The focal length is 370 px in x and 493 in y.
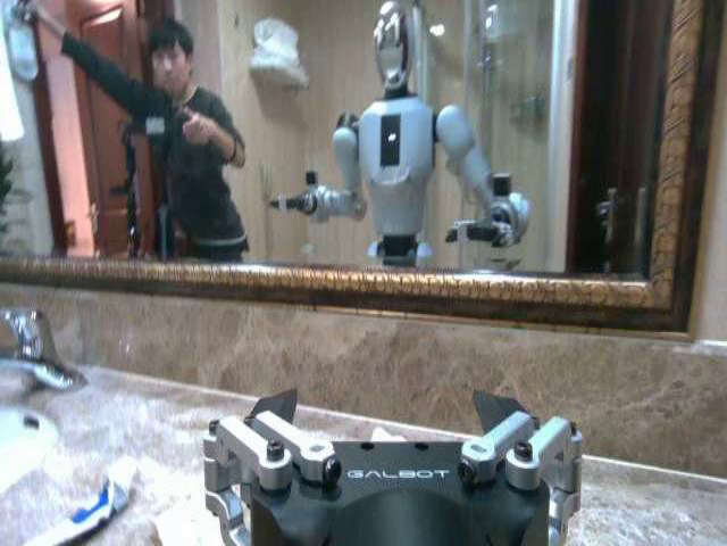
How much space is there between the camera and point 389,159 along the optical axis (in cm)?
132.6

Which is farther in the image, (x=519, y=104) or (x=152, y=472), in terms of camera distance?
(x=519, y=104)

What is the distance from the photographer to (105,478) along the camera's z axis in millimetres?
480

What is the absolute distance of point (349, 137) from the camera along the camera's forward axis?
4.702ft

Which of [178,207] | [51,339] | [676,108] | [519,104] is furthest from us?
[519,104]

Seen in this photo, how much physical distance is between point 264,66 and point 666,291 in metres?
2.550

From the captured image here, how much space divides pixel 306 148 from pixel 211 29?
3.345ft

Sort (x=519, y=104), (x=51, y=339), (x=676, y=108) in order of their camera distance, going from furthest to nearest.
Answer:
(x=519, y=104) > (x=51, y=339) > (x=676, y=108)

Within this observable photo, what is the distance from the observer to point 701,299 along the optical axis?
427mm

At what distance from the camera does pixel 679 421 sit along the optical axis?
0.441 meters

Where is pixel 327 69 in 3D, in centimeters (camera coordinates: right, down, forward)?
(-30.6, -126.4, 294.3)

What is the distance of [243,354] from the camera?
0.643 meters

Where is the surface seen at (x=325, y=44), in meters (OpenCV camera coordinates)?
(-0.321, -1.401, 2.912)

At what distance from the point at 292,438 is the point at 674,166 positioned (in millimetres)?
482

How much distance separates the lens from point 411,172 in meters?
1.324

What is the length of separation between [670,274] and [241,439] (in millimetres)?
492

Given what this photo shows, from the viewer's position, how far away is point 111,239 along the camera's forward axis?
2258 millimetres

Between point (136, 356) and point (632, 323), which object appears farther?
point (136, 356)

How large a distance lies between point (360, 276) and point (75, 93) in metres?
2.555

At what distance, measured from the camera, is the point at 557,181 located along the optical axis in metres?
1.886

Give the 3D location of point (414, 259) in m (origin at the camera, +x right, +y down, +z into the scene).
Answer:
(0.179, -0.059, 1.382)

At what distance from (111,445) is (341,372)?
13.65 inches

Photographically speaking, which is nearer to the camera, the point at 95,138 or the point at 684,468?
the point at 684,468
